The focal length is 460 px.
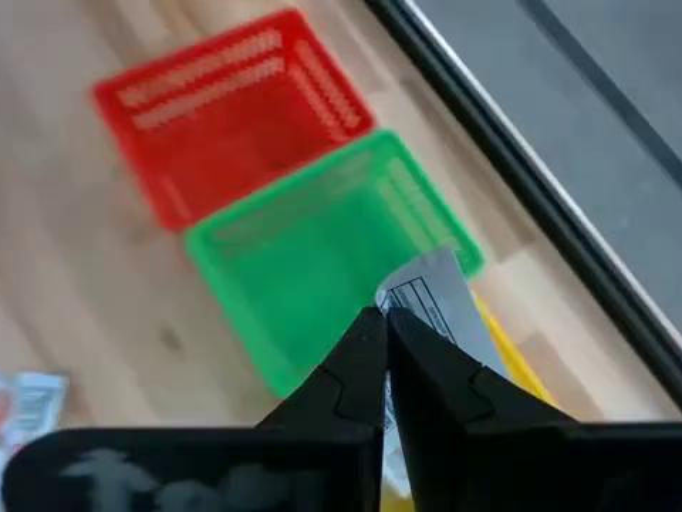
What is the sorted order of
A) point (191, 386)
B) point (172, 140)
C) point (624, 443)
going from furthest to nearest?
point (172, 140), point (191, 386), point (624, 443)

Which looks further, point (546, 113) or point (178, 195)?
point (546, 113)

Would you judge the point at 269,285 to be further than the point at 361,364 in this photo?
Yes

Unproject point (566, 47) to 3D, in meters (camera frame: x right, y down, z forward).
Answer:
(0.787, -0.727, 1.590)

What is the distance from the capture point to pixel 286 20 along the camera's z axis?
1.086 feet

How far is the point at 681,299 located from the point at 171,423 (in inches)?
62.22

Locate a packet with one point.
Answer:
(432, 302)

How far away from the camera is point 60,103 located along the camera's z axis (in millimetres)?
349

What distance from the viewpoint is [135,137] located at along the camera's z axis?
12.60 inches

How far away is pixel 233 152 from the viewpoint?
353mm

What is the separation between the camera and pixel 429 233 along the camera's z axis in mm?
329

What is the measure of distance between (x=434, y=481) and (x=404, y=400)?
1.8 cm

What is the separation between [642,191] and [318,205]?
4.981 feet

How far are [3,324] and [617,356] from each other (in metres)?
0.435

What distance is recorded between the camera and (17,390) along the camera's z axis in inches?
11.49

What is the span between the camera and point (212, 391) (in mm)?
310

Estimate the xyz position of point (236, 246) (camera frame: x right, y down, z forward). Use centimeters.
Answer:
(-7.1, -0.6, 31.9)

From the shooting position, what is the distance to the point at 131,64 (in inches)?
14.38
